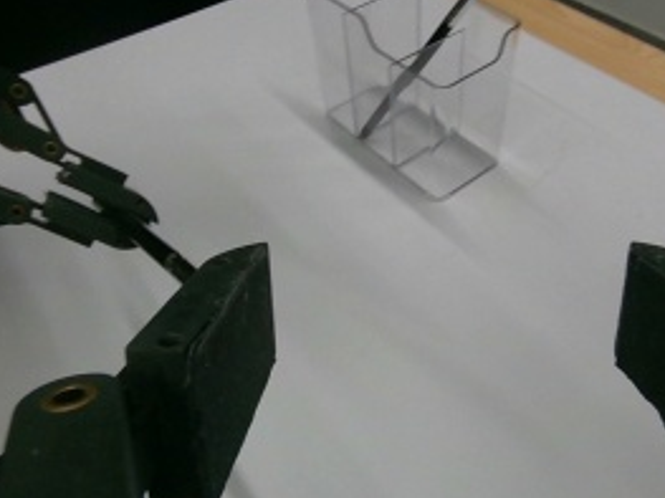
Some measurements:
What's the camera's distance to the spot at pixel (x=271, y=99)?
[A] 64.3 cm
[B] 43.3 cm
B
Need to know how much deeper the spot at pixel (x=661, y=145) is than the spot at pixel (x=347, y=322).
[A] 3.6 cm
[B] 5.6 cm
B
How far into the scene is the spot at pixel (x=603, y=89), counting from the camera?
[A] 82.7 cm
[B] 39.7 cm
B
